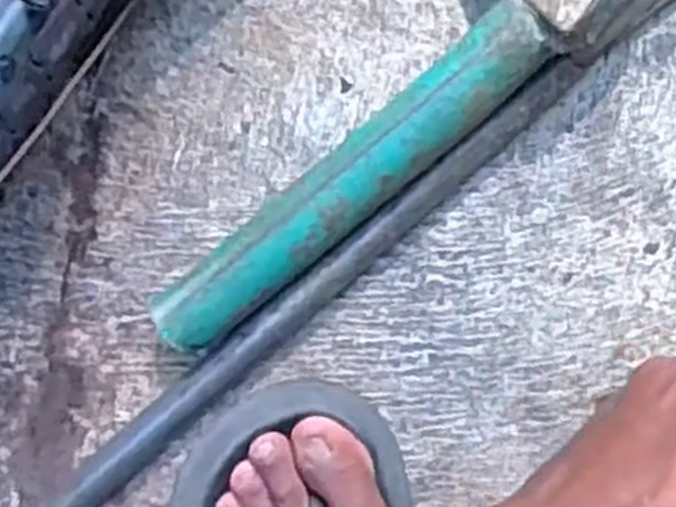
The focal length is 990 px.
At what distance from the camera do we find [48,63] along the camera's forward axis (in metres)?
0.437

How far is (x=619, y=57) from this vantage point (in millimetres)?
440

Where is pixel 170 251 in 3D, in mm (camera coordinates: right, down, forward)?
(-79, -2, 479)

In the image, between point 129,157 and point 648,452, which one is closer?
point 648,452

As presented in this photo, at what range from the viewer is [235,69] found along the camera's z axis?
0.465 meters

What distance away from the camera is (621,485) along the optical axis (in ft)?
0.962

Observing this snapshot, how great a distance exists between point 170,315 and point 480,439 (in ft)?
0.512

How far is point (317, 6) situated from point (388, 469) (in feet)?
0.716

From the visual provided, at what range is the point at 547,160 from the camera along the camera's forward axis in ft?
1.477

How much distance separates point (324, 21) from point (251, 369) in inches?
6.57

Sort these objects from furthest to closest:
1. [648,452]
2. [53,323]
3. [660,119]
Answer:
[53,323], [660,119], [648,452]

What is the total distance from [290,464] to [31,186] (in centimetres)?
18.1

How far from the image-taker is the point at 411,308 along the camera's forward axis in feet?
1.531

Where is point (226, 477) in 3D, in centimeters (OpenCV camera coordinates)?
(-4.8, 9.9, 45.0)

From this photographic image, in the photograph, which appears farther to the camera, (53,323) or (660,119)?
(53,323)

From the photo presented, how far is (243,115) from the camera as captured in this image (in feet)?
1.529

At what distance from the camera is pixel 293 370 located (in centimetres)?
47.6

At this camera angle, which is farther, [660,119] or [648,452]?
[660,119]

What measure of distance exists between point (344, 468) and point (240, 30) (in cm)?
20.6

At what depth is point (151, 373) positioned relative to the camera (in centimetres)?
48.8

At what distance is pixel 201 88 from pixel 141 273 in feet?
0.304

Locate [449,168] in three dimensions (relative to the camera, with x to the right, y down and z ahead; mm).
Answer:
(50, -38, 437)

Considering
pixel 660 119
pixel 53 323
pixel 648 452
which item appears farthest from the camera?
pixel 53 323
